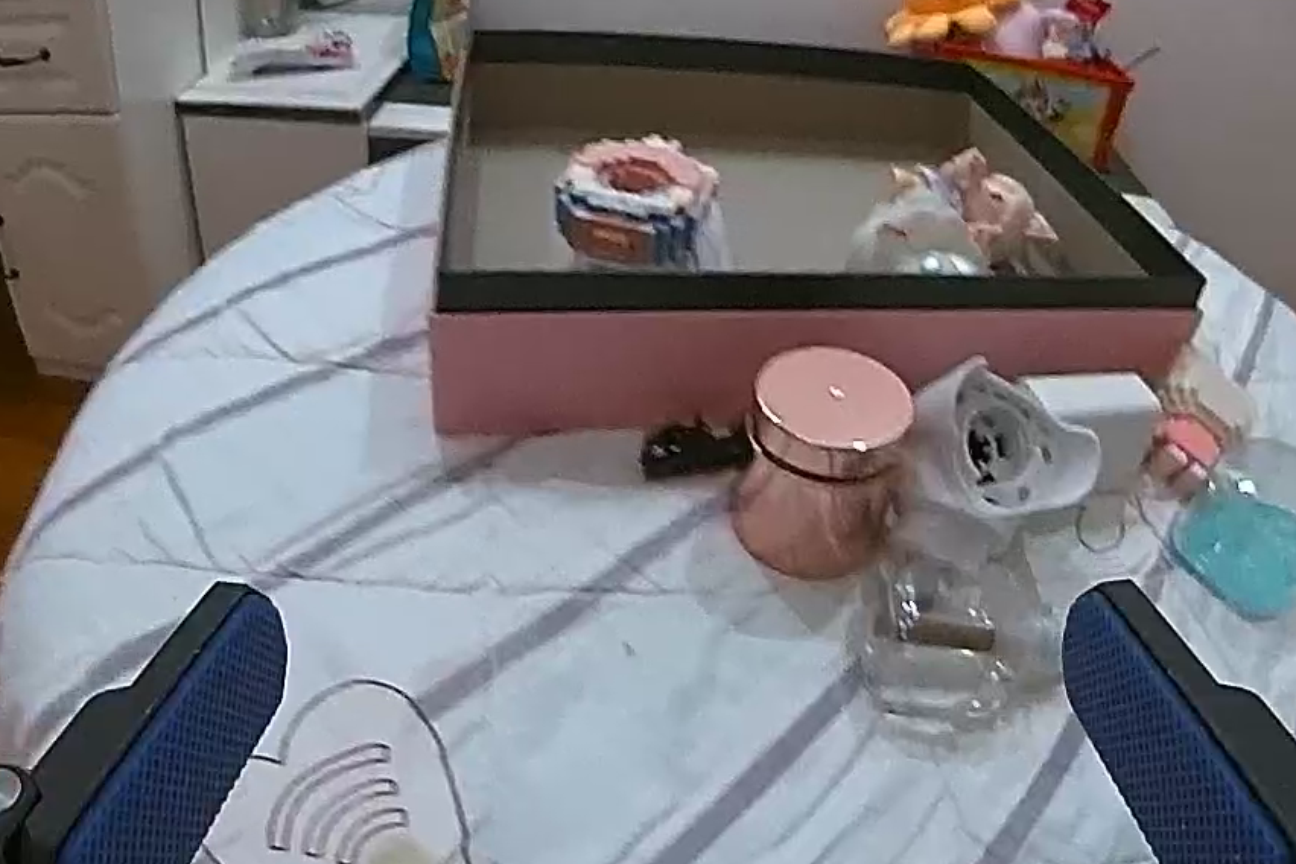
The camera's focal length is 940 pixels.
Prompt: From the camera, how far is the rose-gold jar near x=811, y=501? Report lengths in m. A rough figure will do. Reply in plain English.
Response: The distance from the camera to the rose-gold jar near x=811, y=501 is 0.25 m.

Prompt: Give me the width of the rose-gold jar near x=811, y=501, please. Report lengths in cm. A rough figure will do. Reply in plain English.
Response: The real width of the rose-gold jar near x=811, y=501 is roughly 4 cm.

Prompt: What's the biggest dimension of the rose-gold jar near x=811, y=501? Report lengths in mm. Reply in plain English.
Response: A ruler laid along the rose-gold jar near x=811, y=501 would read about 67 mm.

